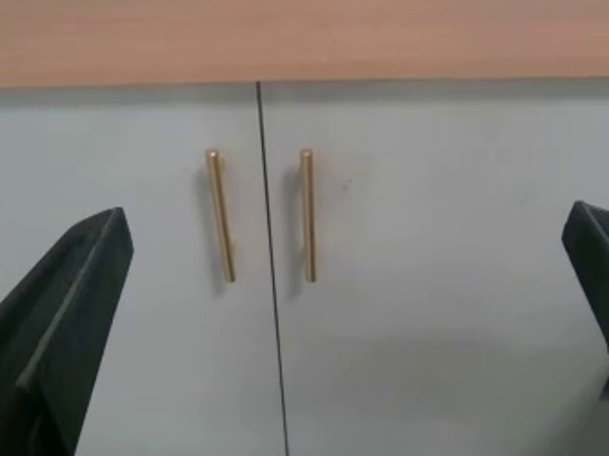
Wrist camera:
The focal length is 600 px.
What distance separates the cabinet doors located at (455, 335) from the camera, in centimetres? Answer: It's 66.8 centimetres away.
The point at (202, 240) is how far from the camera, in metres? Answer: That's 0.573 metres.
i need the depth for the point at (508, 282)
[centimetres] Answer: Somewhere near 61.8 centimetres.
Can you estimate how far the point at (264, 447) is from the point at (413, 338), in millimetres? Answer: 291 millimetres or so.
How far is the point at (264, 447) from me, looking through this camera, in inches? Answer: Around 32.0 inches.
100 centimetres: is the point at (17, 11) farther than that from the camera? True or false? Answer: false
